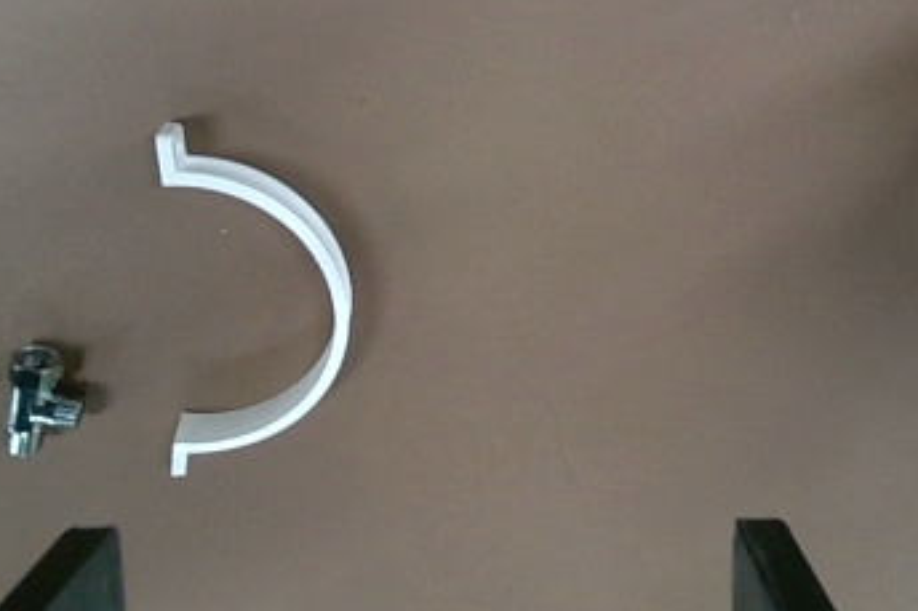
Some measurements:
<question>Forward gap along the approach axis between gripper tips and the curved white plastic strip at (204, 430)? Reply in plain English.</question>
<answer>Counting only the direction the gripper points, the curved white plastic strip at (204, 430) is ahead of the jaw tips by 38.0 centimeters.</answer>
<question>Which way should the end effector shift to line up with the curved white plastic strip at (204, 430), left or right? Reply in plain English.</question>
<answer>The curved white plastic strip at (204, 430) is positioned to the gripper's left.</answer>
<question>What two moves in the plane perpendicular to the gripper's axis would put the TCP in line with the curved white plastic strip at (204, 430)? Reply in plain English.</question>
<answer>The alignment correction needed for the curved white plastic strip at (204, 430) in gripper coordinates is 14.9 centimeters to the left and 11.9 centimeters down.</answer>
